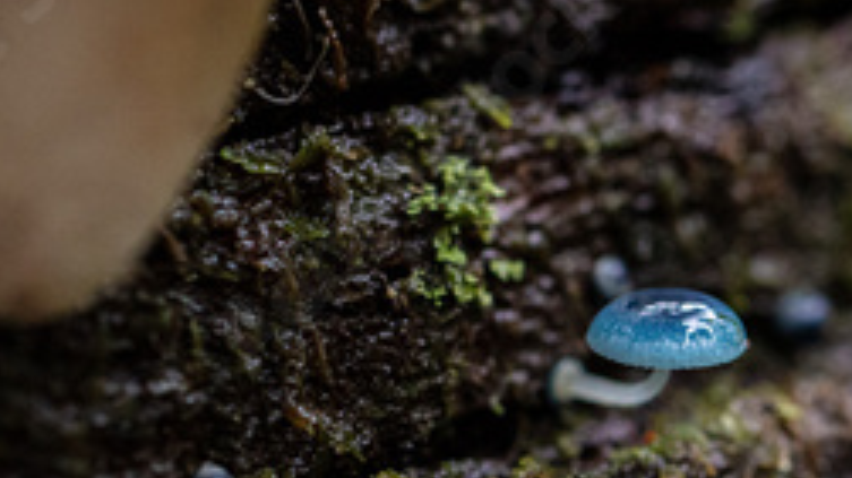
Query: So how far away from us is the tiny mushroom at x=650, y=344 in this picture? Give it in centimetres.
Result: 11.3
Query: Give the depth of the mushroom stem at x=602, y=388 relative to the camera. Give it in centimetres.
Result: 11.6
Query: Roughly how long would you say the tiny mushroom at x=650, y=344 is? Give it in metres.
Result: 0.010
